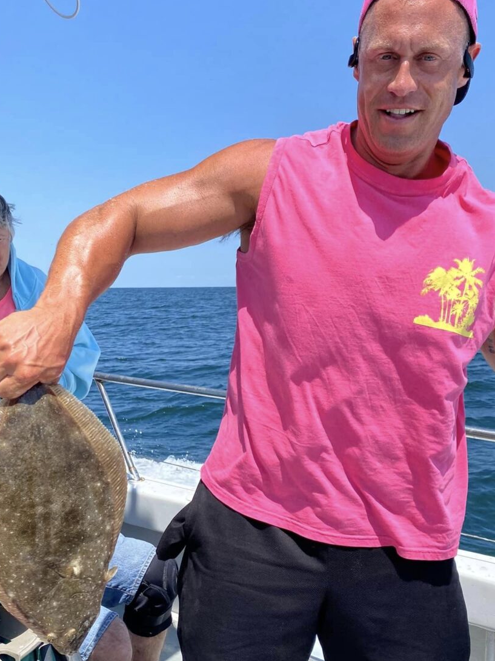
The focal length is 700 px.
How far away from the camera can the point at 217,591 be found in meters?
1.89

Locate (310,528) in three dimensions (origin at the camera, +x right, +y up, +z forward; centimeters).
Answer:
(17, -53, 184)

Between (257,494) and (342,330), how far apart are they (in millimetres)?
503

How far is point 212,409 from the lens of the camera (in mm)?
13539

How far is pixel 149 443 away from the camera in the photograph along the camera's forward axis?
33.9 feet

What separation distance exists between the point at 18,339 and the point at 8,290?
2319 mm

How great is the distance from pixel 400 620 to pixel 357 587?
15 centimetres

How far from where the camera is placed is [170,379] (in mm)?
15298

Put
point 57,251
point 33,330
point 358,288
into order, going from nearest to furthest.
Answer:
point 33,330, point 57,251, point 358,288

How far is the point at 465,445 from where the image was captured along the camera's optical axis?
211cm

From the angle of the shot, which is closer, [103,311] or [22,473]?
[22,473]

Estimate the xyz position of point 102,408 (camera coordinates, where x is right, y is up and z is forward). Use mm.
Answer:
(-2679, -1440, 12798)

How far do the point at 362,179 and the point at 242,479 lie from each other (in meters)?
0.86

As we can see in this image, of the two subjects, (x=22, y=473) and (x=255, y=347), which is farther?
(x=255, y=347)

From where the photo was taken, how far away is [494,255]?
186 cm

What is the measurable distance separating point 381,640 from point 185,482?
225 cm

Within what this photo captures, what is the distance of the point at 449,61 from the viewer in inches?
69.0

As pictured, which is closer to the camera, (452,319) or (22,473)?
(22,473)

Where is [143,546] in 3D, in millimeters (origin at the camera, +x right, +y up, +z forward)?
(-407, -847, 2686)

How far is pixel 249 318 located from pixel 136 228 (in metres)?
0.42

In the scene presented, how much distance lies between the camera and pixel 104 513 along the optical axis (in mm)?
1345

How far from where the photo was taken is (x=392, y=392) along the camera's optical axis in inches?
71.5

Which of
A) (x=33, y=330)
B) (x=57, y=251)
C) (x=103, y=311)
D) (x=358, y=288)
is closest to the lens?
(x=33, y=330)
